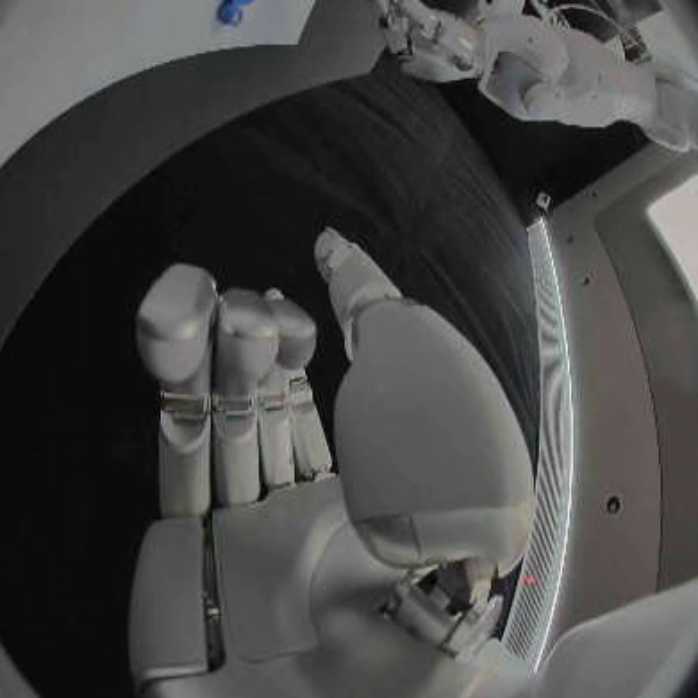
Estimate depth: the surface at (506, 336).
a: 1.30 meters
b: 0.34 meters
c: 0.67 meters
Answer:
a: 1.30 meters
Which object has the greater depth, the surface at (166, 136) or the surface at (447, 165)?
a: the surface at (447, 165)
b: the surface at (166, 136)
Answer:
a: the surface at (447, 165)
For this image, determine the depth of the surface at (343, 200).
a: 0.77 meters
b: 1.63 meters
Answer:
a: 0.77 meters
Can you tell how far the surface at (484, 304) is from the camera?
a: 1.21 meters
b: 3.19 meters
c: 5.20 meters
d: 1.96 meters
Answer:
a: 1.21 meters
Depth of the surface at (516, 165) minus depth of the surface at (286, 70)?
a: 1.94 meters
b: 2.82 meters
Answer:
a: 1.94 meters
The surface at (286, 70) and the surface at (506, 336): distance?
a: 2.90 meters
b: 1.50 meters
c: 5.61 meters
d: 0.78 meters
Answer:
b: 1.50 meters
